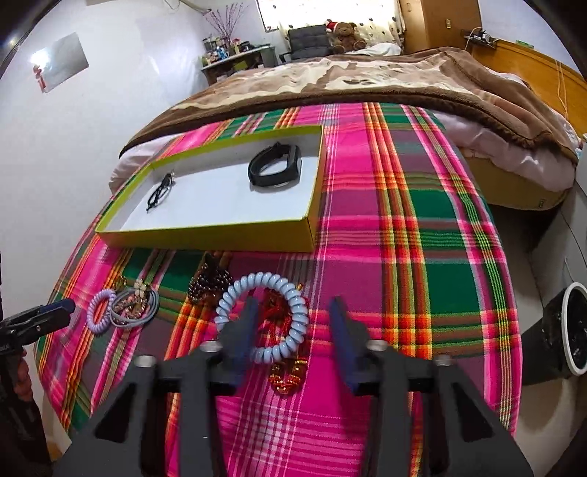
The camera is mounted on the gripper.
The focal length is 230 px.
- From the camera's point of view, how much farther is the point at <346, 228> than the point at <395, 404>?
- 120 mm
- Distance from camera to the point at <338, 198> minus distance to the point at <357, 408>: what is it?
- 97 mm
- Please compare the point at <126, 117> and the point at <466, 198> and say which is nearer to the camera.
- the point at <466, 198>
